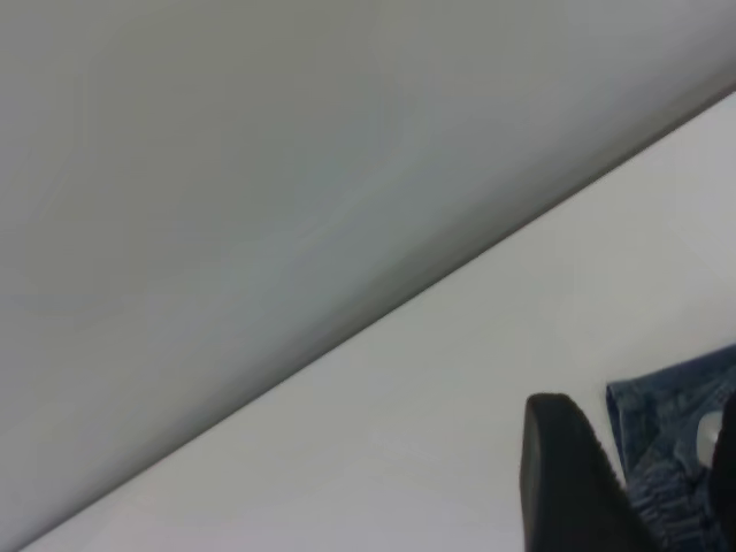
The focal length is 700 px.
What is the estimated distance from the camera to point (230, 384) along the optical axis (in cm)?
62.3

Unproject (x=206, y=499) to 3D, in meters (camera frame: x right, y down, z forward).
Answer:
(-0.137, 0.174, 0.571)

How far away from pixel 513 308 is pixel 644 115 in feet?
0.66

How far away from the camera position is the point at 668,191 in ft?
1.62

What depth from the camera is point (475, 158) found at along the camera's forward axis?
52.1 centimetres

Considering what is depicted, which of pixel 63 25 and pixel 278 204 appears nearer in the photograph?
pixel 63 25

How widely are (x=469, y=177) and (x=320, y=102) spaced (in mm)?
158

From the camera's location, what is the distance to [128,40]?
34.3cm

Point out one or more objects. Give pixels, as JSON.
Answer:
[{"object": "denim pants", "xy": [679, 437]}]

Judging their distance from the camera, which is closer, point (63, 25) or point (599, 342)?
point (63, 25)

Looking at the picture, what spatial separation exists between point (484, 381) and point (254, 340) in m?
0.20

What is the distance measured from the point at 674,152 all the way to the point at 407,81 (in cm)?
21.1

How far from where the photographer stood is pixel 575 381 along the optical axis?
0.46 meters

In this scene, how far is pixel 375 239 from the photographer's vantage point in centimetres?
54.7

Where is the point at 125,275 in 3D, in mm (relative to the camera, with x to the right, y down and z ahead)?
(-165, -5, 467)

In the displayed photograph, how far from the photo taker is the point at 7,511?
2.069ft

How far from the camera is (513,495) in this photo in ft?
1.45
